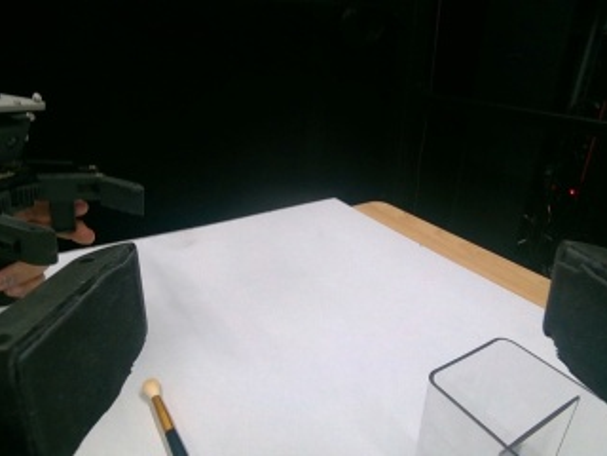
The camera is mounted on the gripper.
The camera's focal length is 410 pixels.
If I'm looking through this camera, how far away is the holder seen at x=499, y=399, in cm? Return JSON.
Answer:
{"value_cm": 22.7}
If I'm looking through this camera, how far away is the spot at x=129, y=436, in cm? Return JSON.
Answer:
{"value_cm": 27.9}
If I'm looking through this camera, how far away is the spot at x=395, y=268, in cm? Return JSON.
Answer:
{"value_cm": 49.0}
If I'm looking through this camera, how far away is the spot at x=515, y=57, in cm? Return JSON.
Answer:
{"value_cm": 135.2}
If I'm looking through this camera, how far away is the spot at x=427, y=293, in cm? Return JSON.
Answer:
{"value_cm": 44.4}
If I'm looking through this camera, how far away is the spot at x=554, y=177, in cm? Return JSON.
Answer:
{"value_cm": 173.3}
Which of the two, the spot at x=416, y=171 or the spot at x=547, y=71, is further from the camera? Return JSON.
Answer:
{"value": "spot at x=416, y=171"}
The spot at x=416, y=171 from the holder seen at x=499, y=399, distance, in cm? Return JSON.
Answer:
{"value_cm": 139.1}
